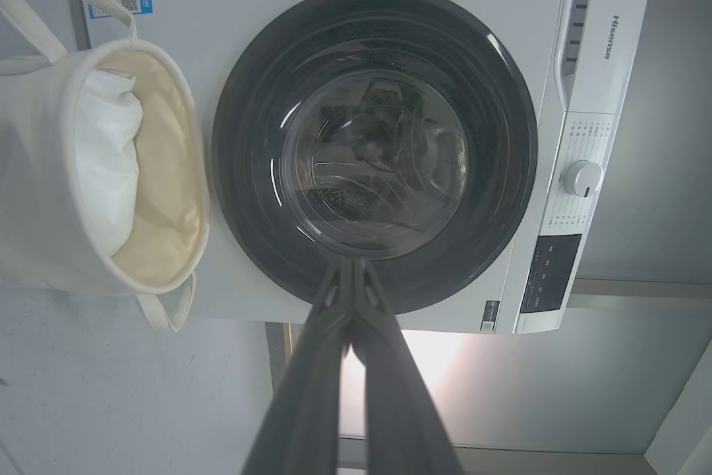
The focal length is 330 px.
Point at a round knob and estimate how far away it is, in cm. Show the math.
Pixel: (585, 173)
Edges: (579, 195), (586, 160)
Apparent size = sqrt((586 - 579)^2 + (195 - 160)^2) = 36 px
True size: about 5.0 cm
Distance from the camera = focal length * true size / apparent size = 330 * 5.0 / 36 = 45.8 cm
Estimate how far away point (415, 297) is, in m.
0.530
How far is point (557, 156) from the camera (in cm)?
46.0
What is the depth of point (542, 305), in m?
0.548
